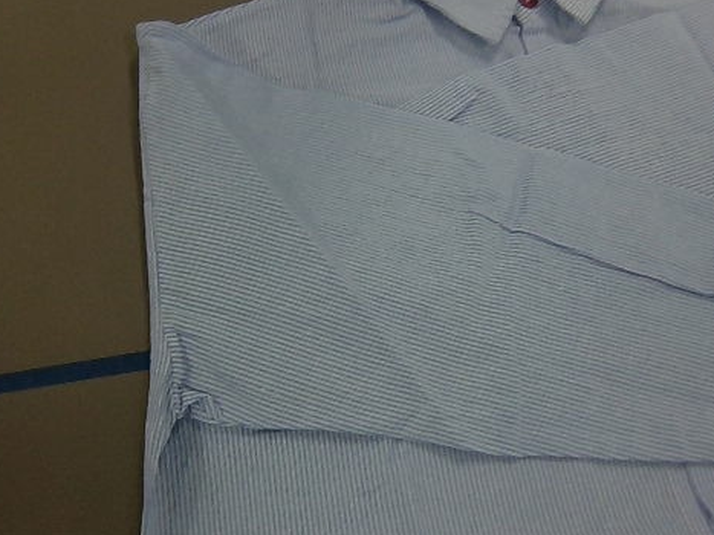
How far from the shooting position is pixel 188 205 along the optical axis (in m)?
0.391

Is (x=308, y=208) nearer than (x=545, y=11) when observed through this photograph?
Yes

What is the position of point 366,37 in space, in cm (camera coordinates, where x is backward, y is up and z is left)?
(-44.5, 14.3, -0.6)

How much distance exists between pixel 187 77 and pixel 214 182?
7.2 cm

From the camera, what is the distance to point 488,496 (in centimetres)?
33.6

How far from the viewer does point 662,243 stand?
392 millimetres

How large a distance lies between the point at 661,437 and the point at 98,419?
0.900 ft

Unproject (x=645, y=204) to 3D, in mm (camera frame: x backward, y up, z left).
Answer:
(-402, 35, -162)

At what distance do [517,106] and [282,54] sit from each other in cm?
14.5

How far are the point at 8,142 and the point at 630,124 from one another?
36.1cm

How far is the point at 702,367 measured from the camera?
0.363 m

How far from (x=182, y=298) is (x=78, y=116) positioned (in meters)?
0.133

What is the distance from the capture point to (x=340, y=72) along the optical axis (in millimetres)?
434

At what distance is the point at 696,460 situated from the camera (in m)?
0.344

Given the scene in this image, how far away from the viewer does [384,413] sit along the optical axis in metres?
0.348

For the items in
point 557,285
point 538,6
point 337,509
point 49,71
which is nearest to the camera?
point 337,509

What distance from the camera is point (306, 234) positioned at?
38.4 centimetres

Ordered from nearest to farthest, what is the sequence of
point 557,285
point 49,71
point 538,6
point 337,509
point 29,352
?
point 337,509 < point 29,352 < point 557,285 < point 49,71 < point 538,6

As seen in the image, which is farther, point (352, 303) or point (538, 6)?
point (538, 6)

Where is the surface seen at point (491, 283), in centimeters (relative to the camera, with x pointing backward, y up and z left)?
(-37.7, -0.9, -7.1)

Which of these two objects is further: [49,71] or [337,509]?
[49,71]

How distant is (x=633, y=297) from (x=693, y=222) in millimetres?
61

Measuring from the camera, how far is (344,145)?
0.410 meters
